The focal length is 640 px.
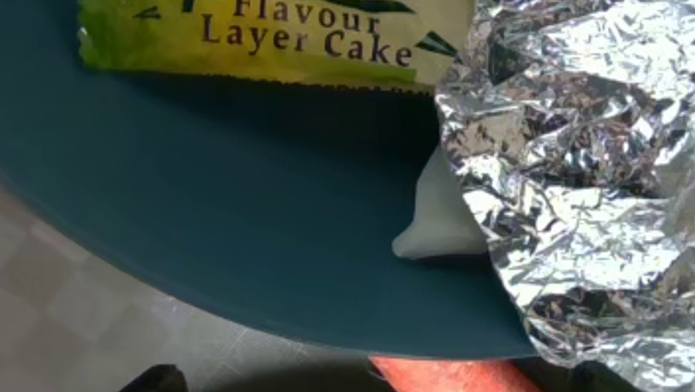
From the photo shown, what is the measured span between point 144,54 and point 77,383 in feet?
0.246

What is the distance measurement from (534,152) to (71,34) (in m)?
0.081

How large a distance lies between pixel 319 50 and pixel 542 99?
1.75 inches

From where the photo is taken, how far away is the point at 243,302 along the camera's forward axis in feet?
0.305

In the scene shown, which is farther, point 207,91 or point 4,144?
point 207,91

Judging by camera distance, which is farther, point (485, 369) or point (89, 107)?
point (485, 369)

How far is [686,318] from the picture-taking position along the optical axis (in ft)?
0.302

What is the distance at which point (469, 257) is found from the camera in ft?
0.357

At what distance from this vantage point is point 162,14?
0.115 metres

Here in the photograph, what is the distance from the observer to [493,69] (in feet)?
0.313

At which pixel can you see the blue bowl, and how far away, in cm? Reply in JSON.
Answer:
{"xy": [233, 227], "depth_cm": 10.6}

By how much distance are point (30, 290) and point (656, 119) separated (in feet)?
0.410

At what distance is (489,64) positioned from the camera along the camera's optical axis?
9.5 centimetres

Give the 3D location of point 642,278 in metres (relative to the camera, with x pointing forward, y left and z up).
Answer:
(0.093, -0.044, -0.012)

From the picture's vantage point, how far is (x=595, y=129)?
92 millimetres

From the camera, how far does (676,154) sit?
0.092 m

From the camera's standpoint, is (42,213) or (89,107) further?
(89,107)

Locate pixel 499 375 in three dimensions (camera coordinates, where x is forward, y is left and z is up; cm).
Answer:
(13.8, -3.3, -3.8)
